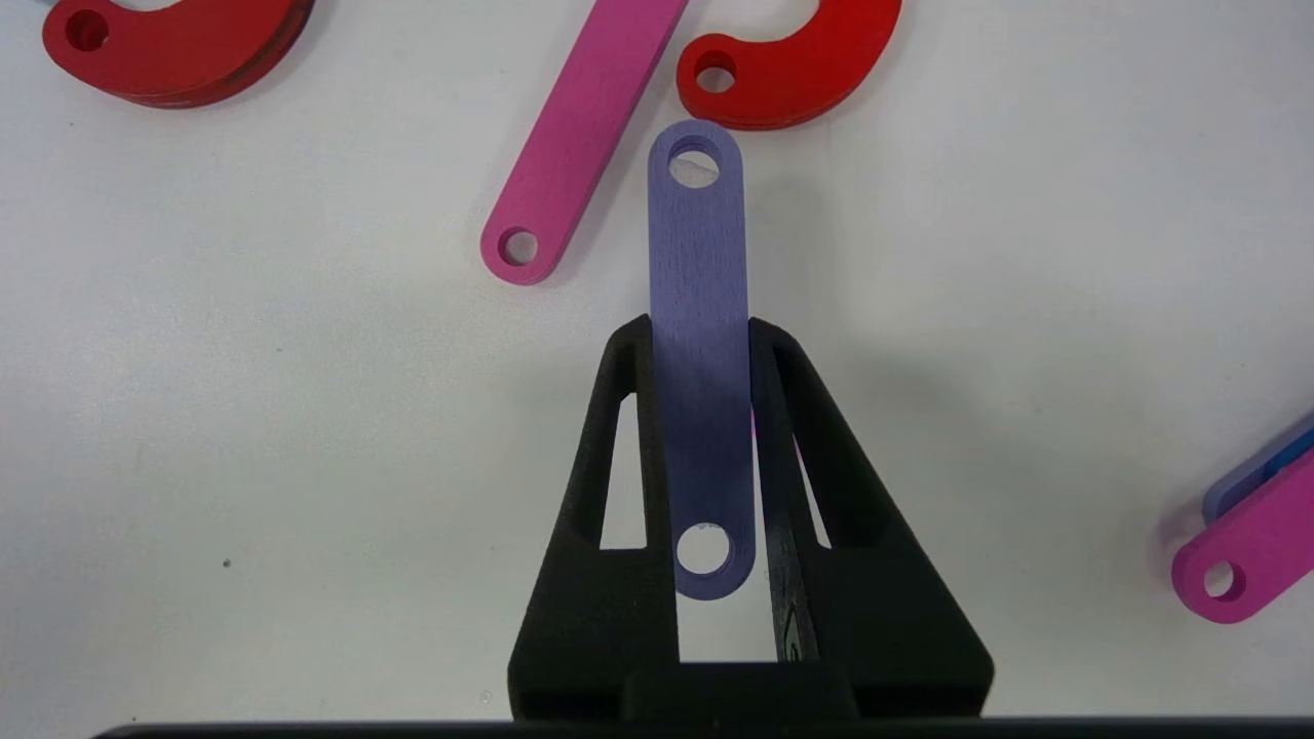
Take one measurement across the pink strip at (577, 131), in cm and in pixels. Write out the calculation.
Actual span ~ 1.9 cm
Edge pixels: (540, 113), (614, 149)
Span in pixels = sqrt((614 - 540)**2 + (149 - 113)**2) = 82 px
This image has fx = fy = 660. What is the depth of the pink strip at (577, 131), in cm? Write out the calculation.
Distance from the camera = focal length * actual span / span in pixels = 660 * 1.9 / 82 = 15.3 cm
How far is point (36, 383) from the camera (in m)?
0.157
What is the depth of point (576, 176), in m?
0.154
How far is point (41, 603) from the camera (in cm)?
15.6
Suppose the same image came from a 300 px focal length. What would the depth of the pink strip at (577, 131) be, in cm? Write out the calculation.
Distance from the camera = focal length * actual span / span in pixels = 300 * 1.9 / 82 = 7.0 cm
